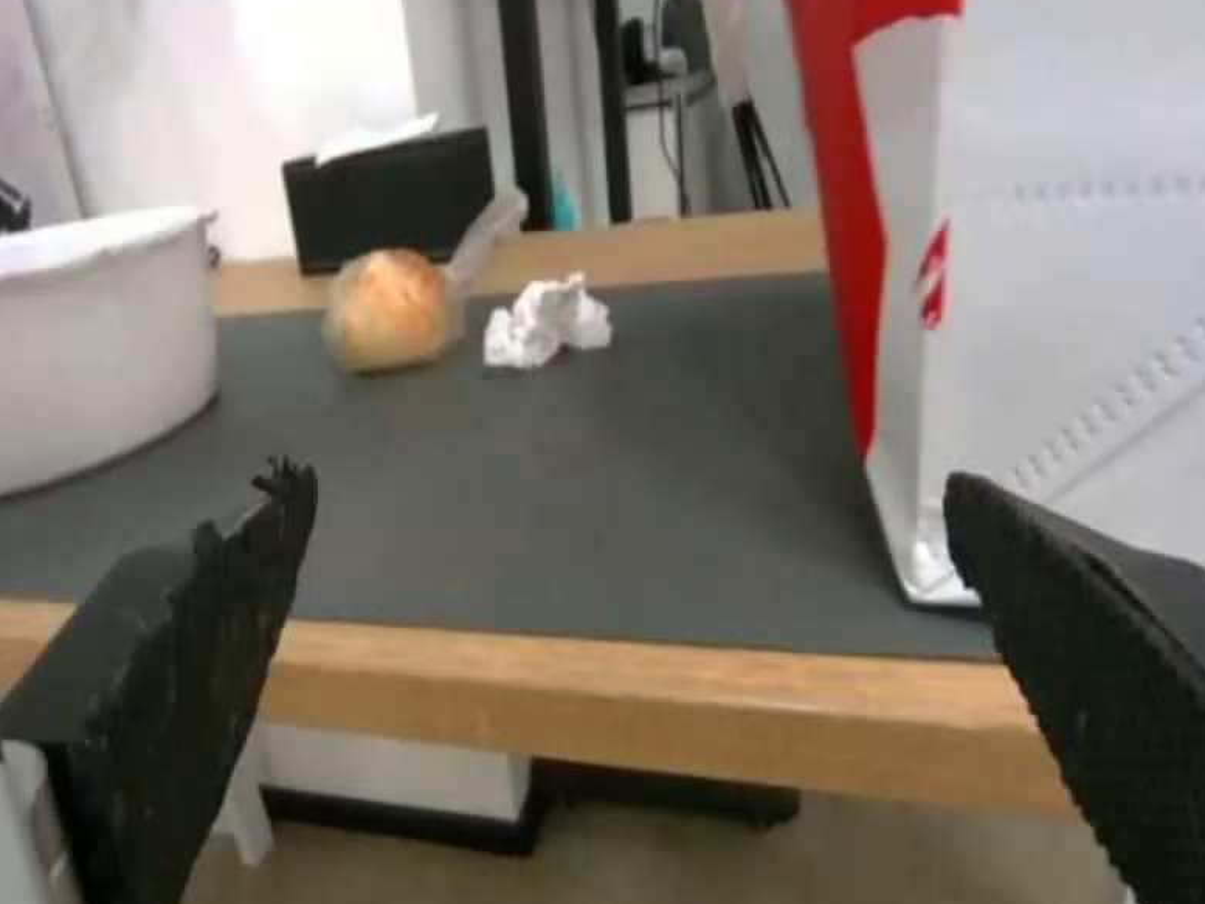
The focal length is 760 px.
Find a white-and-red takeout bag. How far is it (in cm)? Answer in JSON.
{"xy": [1063, 121], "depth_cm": 19.6}
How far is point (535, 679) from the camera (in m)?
0.243
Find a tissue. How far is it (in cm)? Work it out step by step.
Location: (555, 315)
Edge pixels: (484, 340), (601, 304)
Apparent size = sqrt((601 - 484)^2 + (340 - 304)^2) = 122 px
Physical size: about 8.2 cm
Depth = focal length * physical size / apparent size = 760 * 8.2 / 122 = 51.1 cm
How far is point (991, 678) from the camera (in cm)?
21.5
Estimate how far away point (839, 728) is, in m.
0.216
